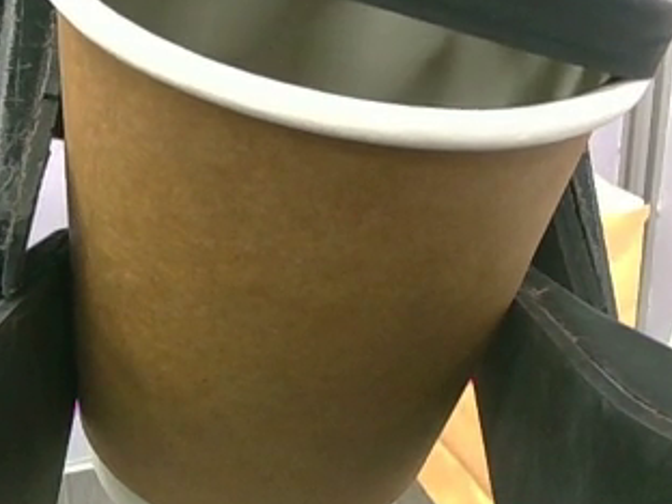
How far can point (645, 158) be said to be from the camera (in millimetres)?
852

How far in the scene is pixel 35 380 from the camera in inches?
4.53

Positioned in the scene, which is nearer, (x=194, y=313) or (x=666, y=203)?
(x=194, y=313)

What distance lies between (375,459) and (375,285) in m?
0.042

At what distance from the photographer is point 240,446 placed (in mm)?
115

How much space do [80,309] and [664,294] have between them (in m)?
0.869

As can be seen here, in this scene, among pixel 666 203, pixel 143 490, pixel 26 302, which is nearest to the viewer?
pixel 26 302

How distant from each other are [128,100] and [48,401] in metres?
0.057

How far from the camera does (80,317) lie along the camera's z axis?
0.119 m

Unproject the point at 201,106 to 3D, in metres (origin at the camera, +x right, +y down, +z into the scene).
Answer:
(-0.013, -0.014, 0.078)

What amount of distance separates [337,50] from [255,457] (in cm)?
6.2

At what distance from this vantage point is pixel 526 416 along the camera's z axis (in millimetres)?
112

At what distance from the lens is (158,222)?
0.298 ft

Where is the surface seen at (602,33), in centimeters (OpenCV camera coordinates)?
(2.7, -2.2, 8.4)

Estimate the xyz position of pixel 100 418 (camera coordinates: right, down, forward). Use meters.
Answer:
(-0.035, 0.025, 0.127)

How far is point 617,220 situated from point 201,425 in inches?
19.50

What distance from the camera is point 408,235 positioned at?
8.8cm

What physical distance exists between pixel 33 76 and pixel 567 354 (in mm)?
78

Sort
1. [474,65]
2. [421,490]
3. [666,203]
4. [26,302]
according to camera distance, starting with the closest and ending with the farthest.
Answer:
1. [474,65]
2. [26,302]
3. [421,490]
4. [666,203]

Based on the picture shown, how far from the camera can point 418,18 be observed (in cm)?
7.4

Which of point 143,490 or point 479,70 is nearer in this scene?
point 479,70

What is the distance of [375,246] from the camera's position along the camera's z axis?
0.088 meters

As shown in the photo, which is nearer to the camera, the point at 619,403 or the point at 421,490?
the point at 619,403
